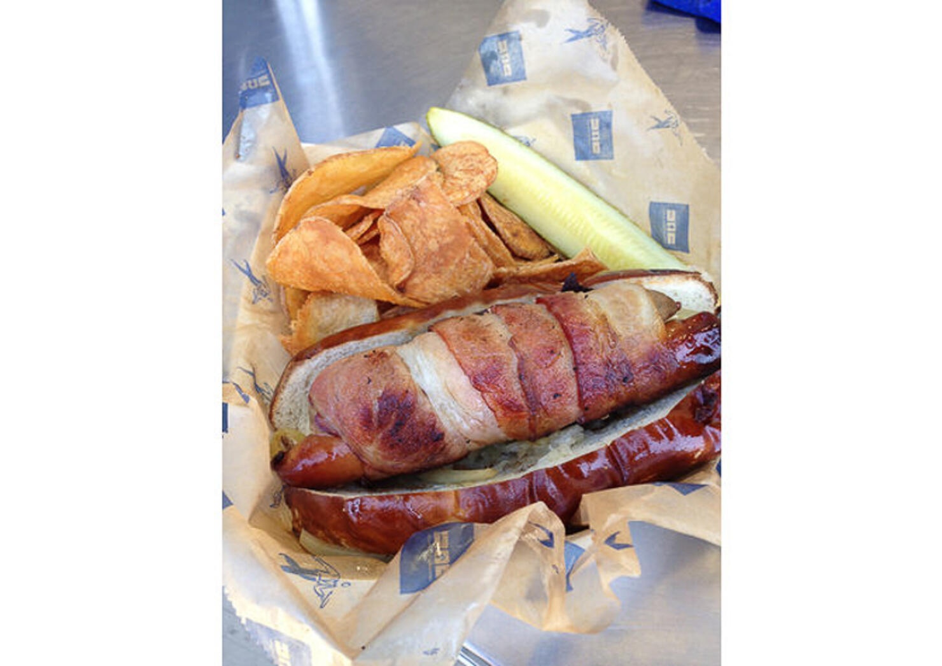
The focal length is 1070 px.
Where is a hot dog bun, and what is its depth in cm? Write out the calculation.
Location: (506, 463)
Edges: (288, 489), (718, 398)
Apparent size = sqrt((718 - 288)**2 + (489 - 398)**2) = 440 px
Real size ~ 15.9 cm
Distance = focal length * real size / apparent size = 1070 * 15.9 / 440 = 38.7 cm
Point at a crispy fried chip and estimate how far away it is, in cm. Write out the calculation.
Location: (328, 263)
Edges: (279, 244), (418, 302)
Apparent size = sqrt((418 - 279)**2 + (302 - 244)**2) = 151 px
Real size ~ 5.8 cm
Distance = focal length * real size / apparent size = 1070 * 5.8 / 151 = 41.1 cm
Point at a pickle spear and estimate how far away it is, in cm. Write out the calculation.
Location: (554, 198)
Edges: (428, 112), (686, 267)
Apparent size = sqrt((686 - 428)**2 + (267 - 112)**2) = 301 px
Real size ~ 13.0 cm
Distance = focal length * real size / apparent size = 1070 * 13.0 / 301 = 46.2 cm
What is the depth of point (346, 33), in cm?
47.2
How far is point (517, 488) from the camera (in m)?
0.381
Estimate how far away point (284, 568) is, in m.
0.366
